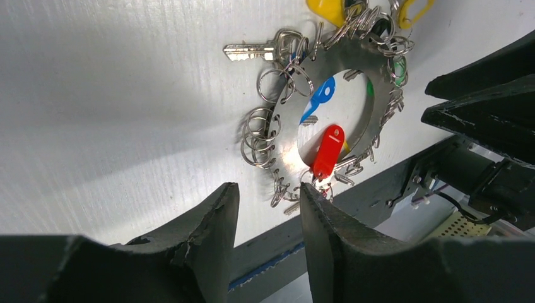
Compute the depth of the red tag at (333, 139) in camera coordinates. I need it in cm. about 23.8 cm
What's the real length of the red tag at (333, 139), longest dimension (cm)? about 5.0 cm
